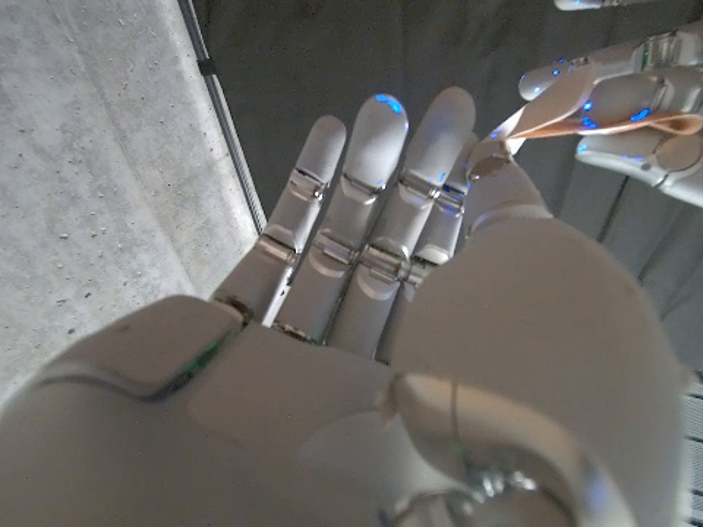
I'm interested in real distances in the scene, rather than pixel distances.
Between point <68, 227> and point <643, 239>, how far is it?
93.7 centimeters.

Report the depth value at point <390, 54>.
53.9 centimeters.

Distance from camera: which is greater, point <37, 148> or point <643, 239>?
Point <643, 239>.

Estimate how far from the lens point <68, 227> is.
51.0 centimeters.

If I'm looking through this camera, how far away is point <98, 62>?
51.9 centimeters.

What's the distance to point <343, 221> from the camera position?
11.5 centimeters.

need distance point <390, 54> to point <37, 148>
52.0 centimeters.

